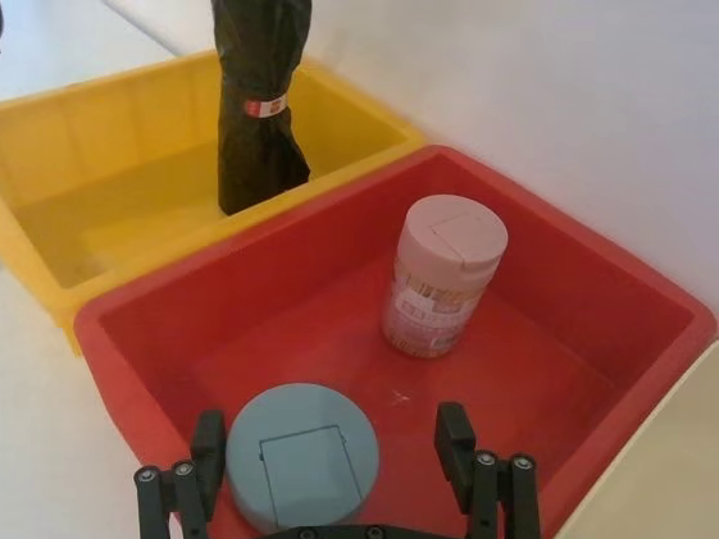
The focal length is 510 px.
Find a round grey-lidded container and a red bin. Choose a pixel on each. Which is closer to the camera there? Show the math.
Round grey-lidded container: pixel (303, 456), depth ≈ 15.9 cm
Red bin: pixel (117, 359), depth ≈ 19.4 cm
Depths: 15.9 < 19.4
Closer to the camera: round grey-lidded container
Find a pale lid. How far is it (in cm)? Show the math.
Position in the image: (453, 231)
Edge pixels: (404, 229), (500, 255)
Apparent size = √((500 − 404)² + (255 − 229)²) = 99 px
Actual size ≈ 4.6 cm
Depth = focal length × actual size ÷ apparent size = 510 × 4.6 ÷ 99 = 23.7 cm
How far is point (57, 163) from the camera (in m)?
0.338
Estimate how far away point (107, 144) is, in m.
0.353
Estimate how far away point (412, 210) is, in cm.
24.6
